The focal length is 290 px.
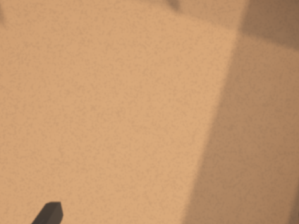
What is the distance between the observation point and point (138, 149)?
0.16 meters

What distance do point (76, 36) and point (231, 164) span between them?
10.9 centimetres

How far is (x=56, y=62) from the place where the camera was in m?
0.16

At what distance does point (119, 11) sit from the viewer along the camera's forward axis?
0.16 meters

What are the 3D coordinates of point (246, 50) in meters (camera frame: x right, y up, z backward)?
(0.054, 0.034, -0.155)

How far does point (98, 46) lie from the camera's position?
16.0cm

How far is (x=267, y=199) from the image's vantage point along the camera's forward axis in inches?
6.06

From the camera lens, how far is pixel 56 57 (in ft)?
0.53

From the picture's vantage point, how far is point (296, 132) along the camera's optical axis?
0.15 metres

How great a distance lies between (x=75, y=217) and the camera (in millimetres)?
160

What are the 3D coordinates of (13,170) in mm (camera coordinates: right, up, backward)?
(-72, -32, -162)

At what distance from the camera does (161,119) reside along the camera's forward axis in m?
0.16

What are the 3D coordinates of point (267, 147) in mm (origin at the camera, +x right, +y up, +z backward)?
(65, -20, -154)
